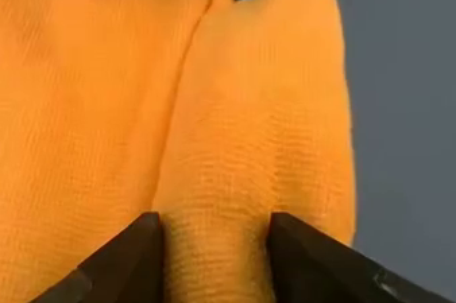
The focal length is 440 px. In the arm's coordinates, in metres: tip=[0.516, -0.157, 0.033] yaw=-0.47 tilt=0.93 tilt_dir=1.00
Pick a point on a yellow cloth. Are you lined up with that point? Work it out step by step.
Yellow cloth: pixel (14, 88)
Spot straight below the gripper: (215, 234)
Offset right in the picture ≈ -0.062 m
Offset up in the picture ≈ 0.053 m
Picture right, in the arm's axes = (cos(yaw), sin(yaw)) = (cos(-0.47), sin(-0.47)) = (0.892, -0.453)
Picture up, in the arm's axes = (-sin(yaw), cos(yaw)) = (0.453, 0.892)
Move = offset right × picture right + offset up × picture up = -0.062 × (0.892, -0.453) + 0.053 × (0.453, 0.892) = (-0.031, 0.075) m
Target = tip + move = (0.516, -0.157) + (-0.031, 0.075) = (0.485, -0.082) m
Length of the move = √((-0.031)² + 0.075²) = 0.081 m
Lined up (within 0.02 m)? 0.081 ≥ 0.02, so no
